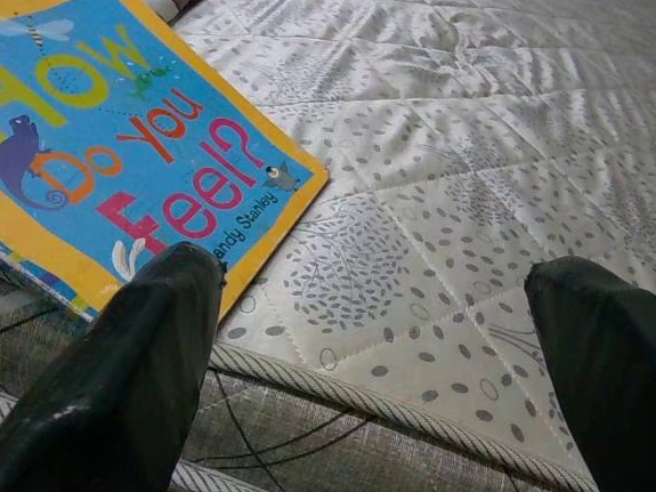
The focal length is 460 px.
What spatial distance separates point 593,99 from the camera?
0.53 meters

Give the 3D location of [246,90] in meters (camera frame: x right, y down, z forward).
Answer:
(-0.059, -0.112, 0.341)

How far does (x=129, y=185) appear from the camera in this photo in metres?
0.23

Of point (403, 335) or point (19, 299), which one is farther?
point (403, 335)

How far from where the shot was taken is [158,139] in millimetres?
248

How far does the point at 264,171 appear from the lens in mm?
277

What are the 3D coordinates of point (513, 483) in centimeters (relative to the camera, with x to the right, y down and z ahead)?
(8.4, 10.7, 20.8)

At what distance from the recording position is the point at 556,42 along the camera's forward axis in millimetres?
624

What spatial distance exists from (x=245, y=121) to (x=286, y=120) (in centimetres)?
4.8

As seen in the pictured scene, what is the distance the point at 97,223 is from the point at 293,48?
0.26 metres

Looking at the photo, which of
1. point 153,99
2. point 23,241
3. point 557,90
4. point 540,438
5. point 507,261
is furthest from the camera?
point 557,90

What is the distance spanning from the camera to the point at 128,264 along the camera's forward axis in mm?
208

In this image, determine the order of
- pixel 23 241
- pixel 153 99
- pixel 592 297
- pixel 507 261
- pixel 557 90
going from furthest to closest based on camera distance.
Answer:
pixel 557 90, pixel 507 261, pixel 153 99, pixel 23 241, pixel 592 297

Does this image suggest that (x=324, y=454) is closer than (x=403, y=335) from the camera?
Yes

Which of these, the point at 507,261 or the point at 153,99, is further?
the point at 507,261

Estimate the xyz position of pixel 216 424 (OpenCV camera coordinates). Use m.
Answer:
(-0.049, 0.078, 0.206)

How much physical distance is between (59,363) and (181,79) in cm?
24.8

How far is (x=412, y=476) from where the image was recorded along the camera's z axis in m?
0.20

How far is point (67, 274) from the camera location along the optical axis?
19.2cm

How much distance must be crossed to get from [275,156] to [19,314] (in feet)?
0.51

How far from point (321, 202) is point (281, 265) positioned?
0.06m

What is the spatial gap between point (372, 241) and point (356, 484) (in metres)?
0.13

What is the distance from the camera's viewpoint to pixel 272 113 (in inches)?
13.05
